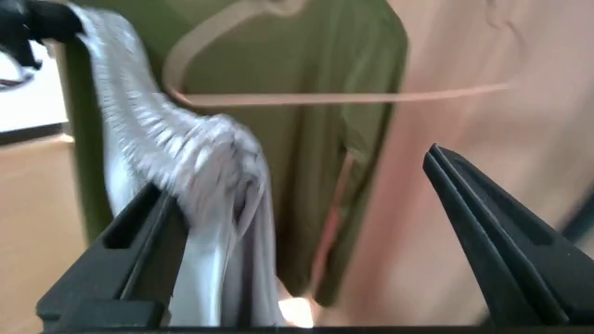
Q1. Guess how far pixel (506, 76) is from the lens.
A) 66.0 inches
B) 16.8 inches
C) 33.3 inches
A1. B) 16.8 inches

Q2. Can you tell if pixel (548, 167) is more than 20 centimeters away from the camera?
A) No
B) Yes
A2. B) Yes

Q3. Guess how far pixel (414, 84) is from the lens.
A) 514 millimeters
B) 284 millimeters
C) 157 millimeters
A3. A) 514 millimeters

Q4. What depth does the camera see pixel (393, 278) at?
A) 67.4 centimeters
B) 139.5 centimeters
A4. A) 67.4 centimeters

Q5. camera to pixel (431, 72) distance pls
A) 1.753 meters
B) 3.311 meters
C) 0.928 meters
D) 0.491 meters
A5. D) 0.491 meters

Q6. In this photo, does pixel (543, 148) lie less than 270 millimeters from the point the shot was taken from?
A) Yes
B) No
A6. B) No

